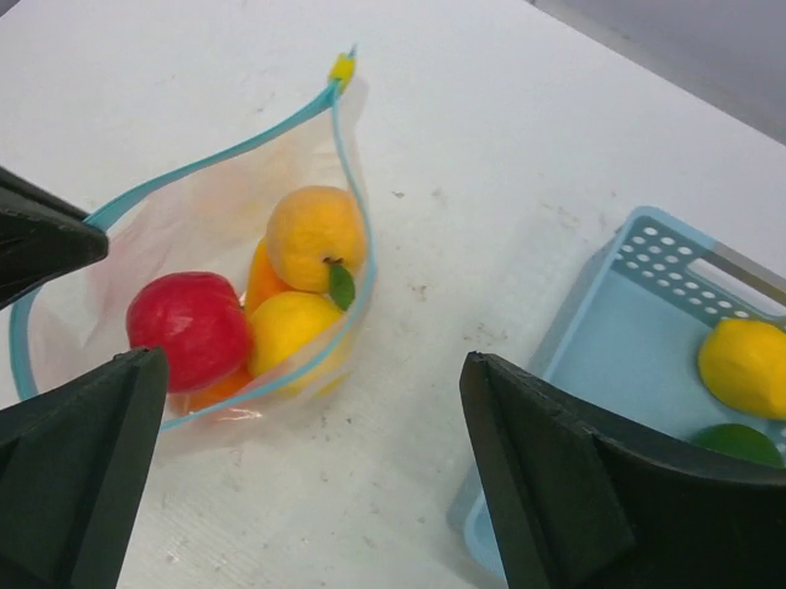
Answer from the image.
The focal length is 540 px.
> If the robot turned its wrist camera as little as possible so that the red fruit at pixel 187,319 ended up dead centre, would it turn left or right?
Left.
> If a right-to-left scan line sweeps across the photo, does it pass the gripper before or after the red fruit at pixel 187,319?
Before.
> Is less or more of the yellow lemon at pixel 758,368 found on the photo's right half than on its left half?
More.
